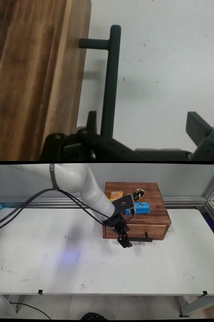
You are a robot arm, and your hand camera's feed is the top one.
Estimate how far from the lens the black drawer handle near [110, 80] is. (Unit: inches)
9.8 inches

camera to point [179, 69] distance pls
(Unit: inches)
12.9 inches

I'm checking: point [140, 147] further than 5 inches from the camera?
yes

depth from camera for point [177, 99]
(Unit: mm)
313 millimeters

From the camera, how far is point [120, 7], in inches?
14.5 inches

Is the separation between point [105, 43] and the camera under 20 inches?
yes

